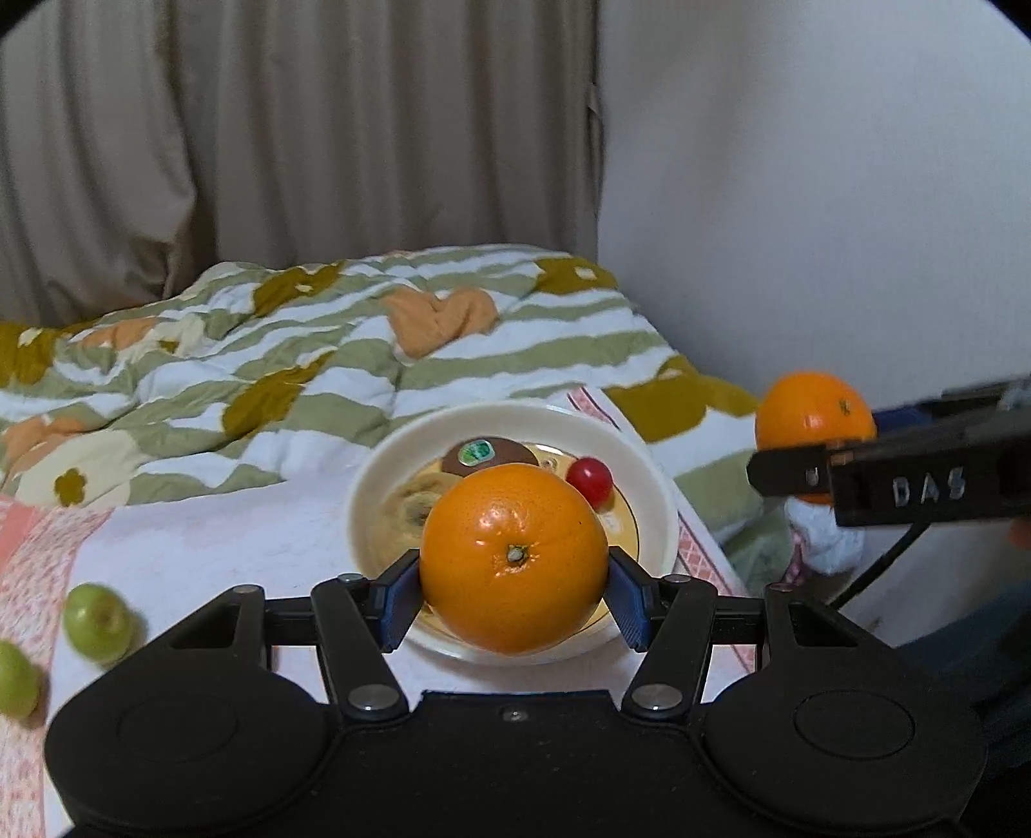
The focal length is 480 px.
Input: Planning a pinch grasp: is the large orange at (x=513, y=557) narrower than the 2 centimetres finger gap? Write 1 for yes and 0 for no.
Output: 0
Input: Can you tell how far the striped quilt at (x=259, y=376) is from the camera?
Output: Approximately 75.1 centimetres.
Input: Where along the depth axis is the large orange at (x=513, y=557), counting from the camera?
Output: Depth: 12.1 centimetres.
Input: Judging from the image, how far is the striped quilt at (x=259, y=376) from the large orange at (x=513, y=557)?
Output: It comes to 78.7 centimetres.
